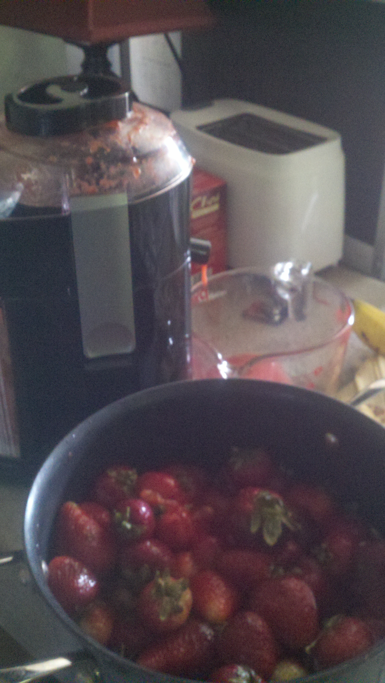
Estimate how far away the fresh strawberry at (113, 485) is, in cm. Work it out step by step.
Endpoints: (113, 466), (113, 508)
True size ≈ 3.2 cm
Size in the image = 508 − 466 = 42 px
Focal length ≈ 690 px
Depth = focal length × true size / size in the image = 690 × 3.2 / 42 = 52.6 cm
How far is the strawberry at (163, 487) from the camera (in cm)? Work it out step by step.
Endpoints: (136, 485), (184, 495)
True size ≈ 3.8 cm
Size in the image = √((184 − 136)² + (495 − 485)²) = 49 px
Depth = focal length × true size / size in the image = 690 × 3.8 / 49 = 53.5 cm
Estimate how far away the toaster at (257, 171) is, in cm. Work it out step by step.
Endpoints: (181, 137), (340, 137)
True size ≈ 22.2 cm
Size in the image = 340 − 181 = 159 px
Depth = focal length × true size / size in the image = 690 × 22.2 / 159 = 96.3 cm
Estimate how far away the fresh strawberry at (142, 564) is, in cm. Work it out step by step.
Endpoints: (122, 576), (167, 546)
True size ≈ 3.9 cm
Size in the image = √((167 − 122)² + (576 − 546)²) = 54 px
Depth = focal length × true size / size in the image = 690 × 3.9 / 54 = 49.8 cm
